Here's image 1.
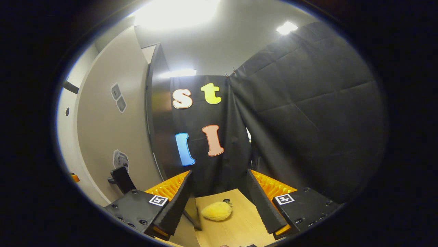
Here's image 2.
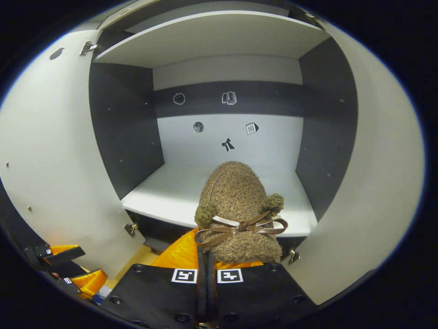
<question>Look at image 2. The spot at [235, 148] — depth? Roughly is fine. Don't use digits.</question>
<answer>Forty-eight centimetres</answer>
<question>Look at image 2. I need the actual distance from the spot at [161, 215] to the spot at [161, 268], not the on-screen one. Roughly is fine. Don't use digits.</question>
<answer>Twenty-five centimetres</answer>
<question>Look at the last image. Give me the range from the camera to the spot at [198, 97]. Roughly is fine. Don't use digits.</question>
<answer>Forty-two centimetres</answer>
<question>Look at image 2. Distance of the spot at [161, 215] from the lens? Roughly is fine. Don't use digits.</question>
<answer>Twenty-nine centimetres</answer>
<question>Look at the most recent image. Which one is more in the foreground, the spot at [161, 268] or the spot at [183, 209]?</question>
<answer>The spot at [161, 268]</answer>
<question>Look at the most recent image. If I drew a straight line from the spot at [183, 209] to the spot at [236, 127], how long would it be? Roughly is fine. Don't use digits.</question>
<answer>Thirty-two centimetres</answer>
